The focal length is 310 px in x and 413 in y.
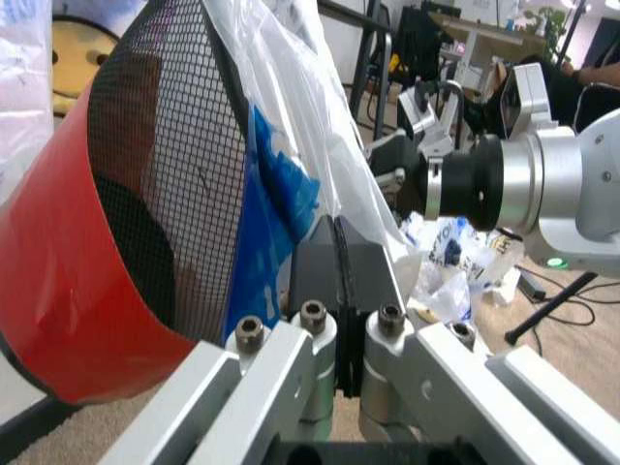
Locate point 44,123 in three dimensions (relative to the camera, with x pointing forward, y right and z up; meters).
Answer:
(0.332, -0.282, 0.088)

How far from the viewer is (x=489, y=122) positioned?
2.385 m

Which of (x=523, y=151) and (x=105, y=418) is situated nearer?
(x=523, y=151)

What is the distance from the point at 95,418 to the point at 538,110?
0.675 metres

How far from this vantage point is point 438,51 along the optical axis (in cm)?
366.1

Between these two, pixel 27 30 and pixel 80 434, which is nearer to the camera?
pixel 27 30

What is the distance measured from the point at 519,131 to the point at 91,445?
25.55 inches

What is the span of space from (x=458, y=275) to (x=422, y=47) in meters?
3.398

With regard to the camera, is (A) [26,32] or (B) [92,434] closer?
(A) [26,32]

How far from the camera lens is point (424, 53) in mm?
3632

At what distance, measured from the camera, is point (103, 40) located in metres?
0.378

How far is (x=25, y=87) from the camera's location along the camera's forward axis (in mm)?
305

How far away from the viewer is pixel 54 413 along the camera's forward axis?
47.7 cm

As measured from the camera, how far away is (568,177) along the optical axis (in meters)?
0.279

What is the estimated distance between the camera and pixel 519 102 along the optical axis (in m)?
0.320

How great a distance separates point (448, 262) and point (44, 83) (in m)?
0.875

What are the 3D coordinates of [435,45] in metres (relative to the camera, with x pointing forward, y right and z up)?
(3.632, 1.458, 1.634)

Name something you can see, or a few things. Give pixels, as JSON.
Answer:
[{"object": "trash bin", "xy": [107, 233]}]
